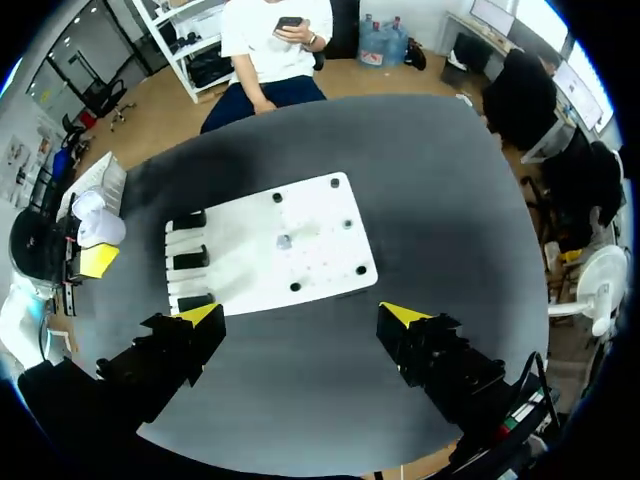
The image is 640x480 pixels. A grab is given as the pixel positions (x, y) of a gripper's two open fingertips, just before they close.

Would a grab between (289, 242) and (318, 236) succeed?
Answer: No

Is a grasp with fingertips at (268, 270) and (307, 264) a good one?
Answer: No

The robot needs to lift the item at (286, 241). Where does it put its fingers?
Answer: [[272, 246], [300, 240]]

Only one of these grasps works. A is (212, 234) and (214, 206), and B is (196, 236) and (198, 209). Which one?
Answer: B

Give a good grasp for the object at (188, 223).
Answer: [[192, 211], [194, 236]]

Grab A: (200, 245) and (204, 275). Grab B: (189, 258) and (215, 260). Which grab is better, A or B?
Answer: A

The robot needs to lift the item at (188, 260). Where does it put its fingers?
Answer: [[196, 247], [198, 276]]

